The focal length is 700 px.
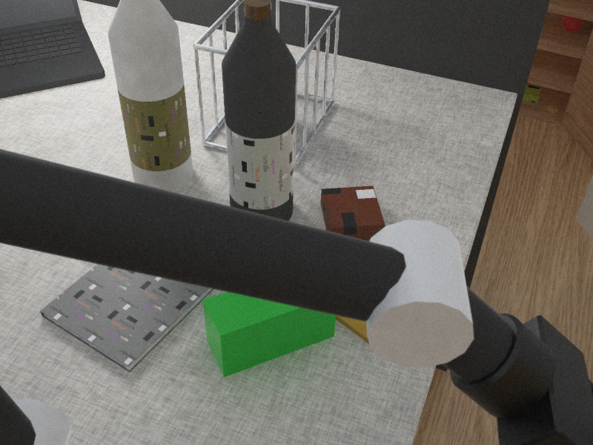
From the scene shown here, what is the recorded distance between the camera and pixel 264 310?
0.760m

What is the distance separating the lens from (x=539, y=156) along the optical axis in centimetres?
244.4

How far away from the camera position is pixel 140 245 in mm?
409

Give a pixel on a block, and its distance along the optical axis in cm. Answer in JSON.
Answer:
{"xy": [259, 330], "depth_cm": 75.8}

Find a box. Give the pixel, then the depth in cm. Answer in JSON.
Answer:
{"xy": [352, 211], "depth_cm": 94.9}

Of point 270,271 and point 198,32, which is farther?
point 198,32

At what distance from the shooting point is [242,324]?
2.447ft

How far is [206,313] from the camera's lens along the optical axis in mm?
772

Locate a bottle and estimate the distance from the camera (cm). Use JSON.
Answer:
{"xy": [259, 116], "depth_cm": 83.1}

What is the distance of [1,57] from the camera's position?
49.48 inches

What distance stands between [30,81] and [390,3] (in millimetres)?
631

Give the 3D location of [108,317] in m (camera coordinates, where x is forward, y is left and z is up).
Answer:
(0.830, 0.222, -0.112)

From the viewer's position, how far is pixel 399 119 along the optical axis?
116.0cm

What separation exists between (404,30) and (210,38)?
38.5 centimetres

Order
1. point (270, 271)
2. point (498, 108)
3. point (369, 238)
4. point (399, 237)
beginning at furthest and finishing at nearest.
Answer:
point (498, 108) > point (369, 238) > point (399, 237) > point (270, 271)

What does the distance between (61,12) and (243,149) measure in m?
0.691

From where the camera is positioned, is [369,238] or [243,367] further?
[369,238]

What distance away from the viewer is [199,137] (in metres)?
1.114

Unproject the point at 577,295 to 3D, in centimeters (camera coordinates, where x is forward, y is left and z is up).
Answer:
(197.6, -78.8, -20.5)

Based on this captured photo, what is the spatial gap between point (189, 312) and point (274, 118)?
255 millimetres
